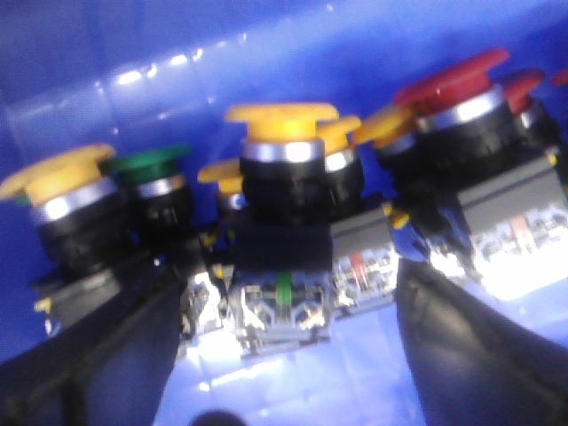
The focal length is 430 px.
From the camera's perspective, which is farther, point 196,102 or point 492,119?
point 196,102

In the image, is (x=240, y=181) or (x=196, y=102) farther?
(x=196, y=102)

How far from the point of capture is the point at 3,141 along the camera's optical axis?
186 millimetres

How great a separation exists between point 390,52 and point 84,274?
0.490 feet

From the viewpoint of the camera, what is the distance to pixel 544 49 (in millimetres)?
184

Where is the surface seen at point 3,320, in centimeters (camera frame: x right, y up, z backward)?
(-10.3, -4.7, -16.0)

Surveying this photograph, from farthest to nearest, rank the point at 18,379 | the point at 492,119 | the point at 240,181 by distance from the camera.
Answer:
1. the point at 240,181
2. the point at 492,119
3. the point at 18,379

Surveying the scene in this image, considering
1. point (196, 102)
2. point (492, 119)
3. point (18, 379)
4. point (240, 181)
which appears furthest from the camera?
point (196, 102)

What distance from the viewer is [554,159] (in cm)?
14.8

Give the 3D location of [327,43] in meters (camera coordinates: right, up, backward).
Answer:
(0.019, 0.066, -0.192)

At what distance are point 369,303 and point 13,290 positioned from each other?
0.457ft

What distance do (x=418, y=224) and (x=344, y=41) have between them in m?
0.09

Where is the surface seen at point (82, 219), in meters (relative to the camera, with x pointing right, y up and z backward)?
(-0.065, -0.009, -0.142)

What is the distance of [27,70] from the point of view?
0.20 m

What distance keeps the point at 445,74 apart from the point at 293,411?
0.17 metres

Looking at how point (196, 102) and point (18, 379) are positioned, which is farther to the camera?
point (196, 102)

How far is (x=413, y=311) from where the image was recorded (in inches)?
4.11

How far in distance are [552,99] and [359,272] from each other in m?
0.11

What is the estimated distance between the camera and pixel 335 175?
0.17 metres

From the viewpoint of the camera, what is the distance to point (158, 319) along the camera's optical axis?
9.9 centimetres

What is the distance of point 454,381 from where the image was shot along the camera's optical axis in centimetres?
8.5

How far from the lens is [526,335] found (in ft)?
0.25

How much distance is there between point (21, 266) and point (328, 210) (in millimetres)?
125
